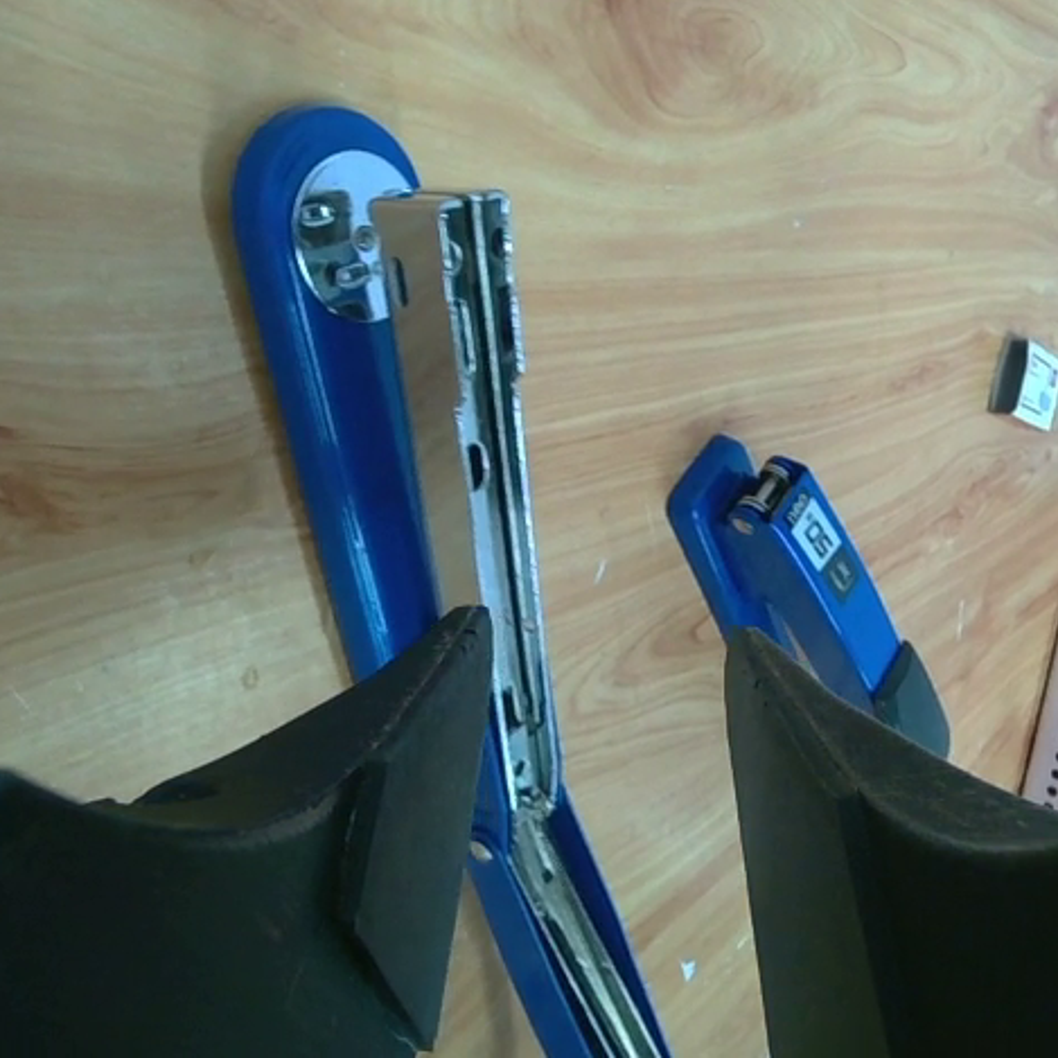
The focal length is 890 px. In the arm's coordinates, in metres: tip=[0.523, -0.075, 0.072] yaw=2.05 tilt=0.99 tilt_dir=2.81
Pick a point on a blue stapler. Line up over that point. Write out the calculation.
Blue stapler: pixel (765, 544)
Going straight down, the gripper lands at: (497, 594)
Error right in the picture: about 0.104 m
Error up in the picture: about -0.013 m (measured parallel to the ground, though from here the point appears above the landing spot)
Picture right, in the arm's axes = (cos(yaw), sin(yaw)) = (cos(2.05), sin(2.05)) = (-0.461, 0.887)
Picture up, in the arm's axes = (-sin(yaw), cos(yaw)) = (-0.887, -0.461)
Move = error right * picture right + error up * picture up = 0.104 * (-0.461, 0.887) + (-0.013) * (-0.887, -0.461) = (-0.036, 0.098) m
Target = tip + move = (0.523, -0.075) + (-0.036, 0.098) = (0.487, 0.023) m
Length of the move = sqrt((-0.036)^2 + 0.098^2) = 0.104 m
Lined up already (within 0.02 m)? 0.104 >= 0.02, so no
